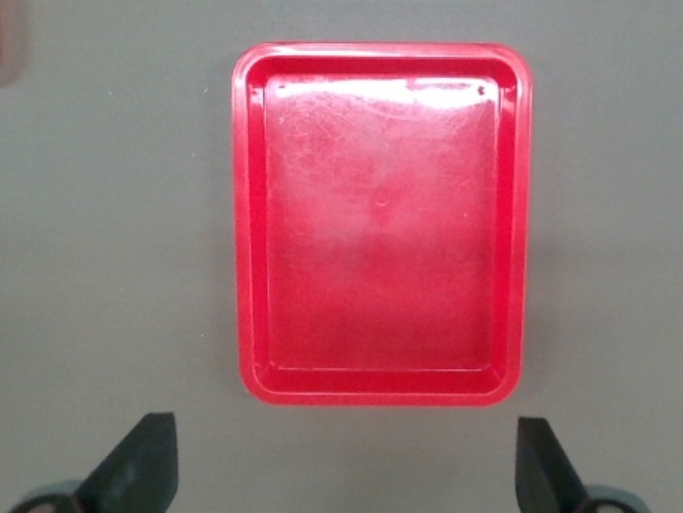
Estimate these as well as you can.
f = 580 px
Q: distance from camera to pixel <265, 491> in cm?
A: 61.6 cm
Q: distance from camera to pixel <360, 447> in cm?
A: 59.7 cm
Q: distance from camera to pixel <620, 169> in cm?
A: 52.1 cm
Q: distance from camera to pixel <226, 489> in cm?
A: 61.9 cm
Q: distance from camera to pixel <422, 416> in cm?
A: 58.5 cm
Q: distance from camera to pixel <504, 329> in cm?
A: 53.9 cm
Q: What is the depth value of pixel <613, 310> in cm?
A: 54.7 cm
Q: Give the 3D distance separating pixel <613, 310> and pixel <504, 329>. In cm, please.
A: 11.3 cm
